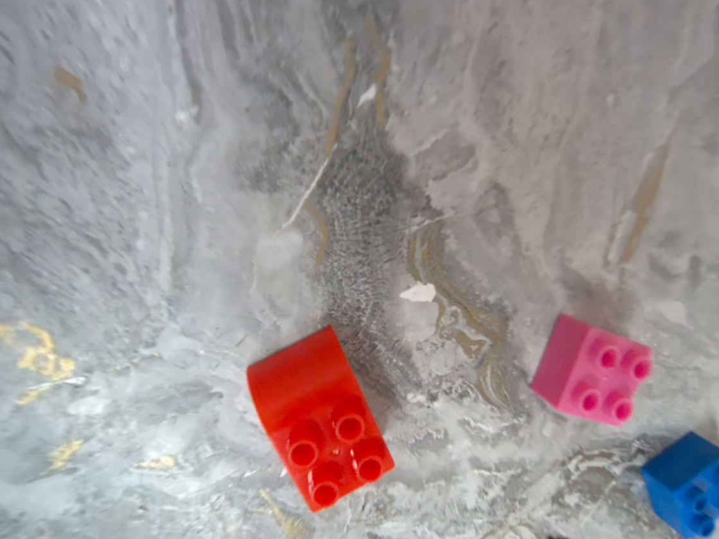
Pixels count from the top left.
Ignore everything else; how wide is the pink brick at column 592, row 369 in cm?
Answer:
3.6 centimeters.
What's the span of the small red studded plastic brick at column 310, row 399 along its longest direction in cm?
Answer:
4.8 centimeters.
To grasp the small red studded plastic brick at column 310, row 399, what opening width is needed in cm?
Answer:
3.0 centimeters.
Now find how far the small red studded plastic brick at column 310, row 399 is from the pink brick at column 592, row 369. Report lengths in cm.
Answer:
10.0 centimeters.
